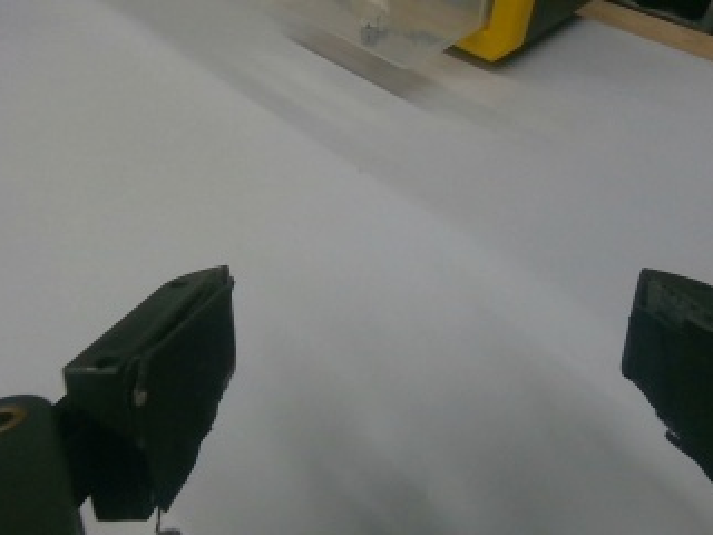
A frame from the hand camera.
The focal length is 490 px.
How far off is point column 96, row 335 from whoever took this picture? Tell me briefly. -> The distance from the camera to point column 96, row 335 is 18.1 centimetres.
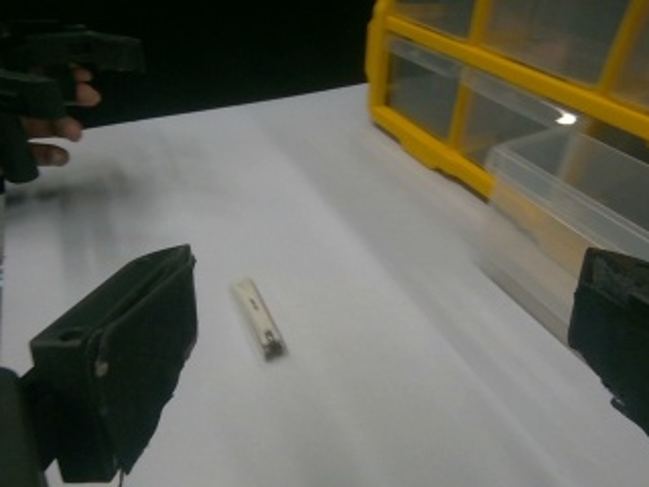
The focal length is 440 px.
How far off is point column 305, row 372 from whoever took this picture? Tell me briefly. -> The distance from the camera to point column 305, row 372 is 25.6 centimetres.
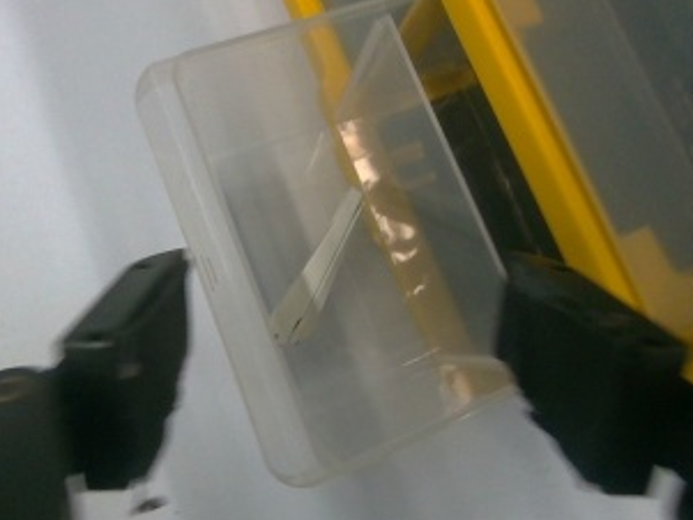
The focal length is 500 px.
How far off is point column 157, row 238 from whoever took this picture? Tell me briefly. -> The distance from the camera to point column 157, row 238 is 21.8 centimetres.
